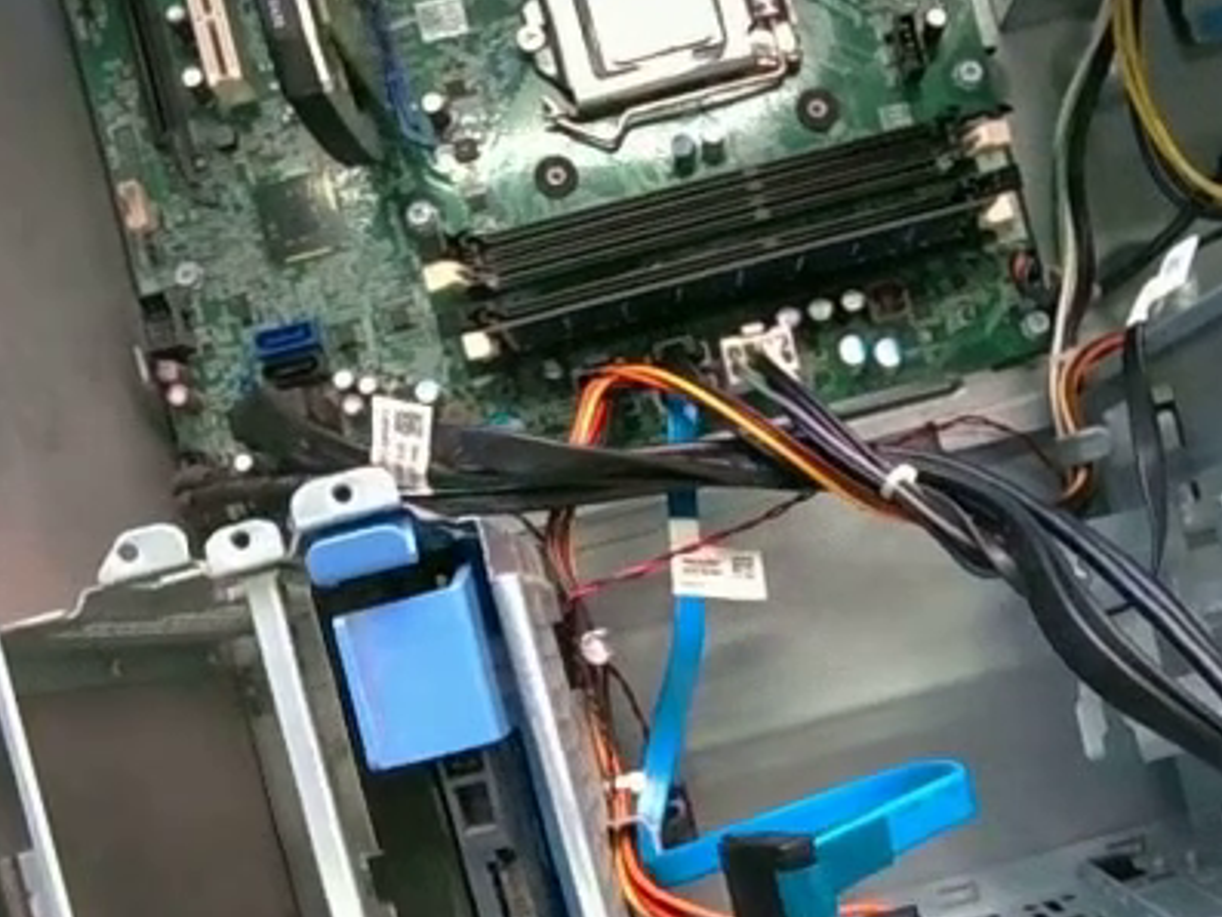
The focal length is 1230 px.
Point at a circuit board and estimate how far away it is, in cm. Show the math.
Position in the image: (257, 235)
Edges: (110, 165), (997, 90)
Size in pixels = sqrt((997 - 110)^2 + (165 - 90)^2) = 890 px
Real size: about 24.5 cm
Distance from the camera = focal length * real size / size in pixels = 1230 * 24.5 / 890 = 33.9 cm
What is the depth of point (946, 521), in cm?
27.7
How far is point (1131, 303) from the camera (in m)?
0.35
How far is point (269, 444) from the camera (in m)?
0.29
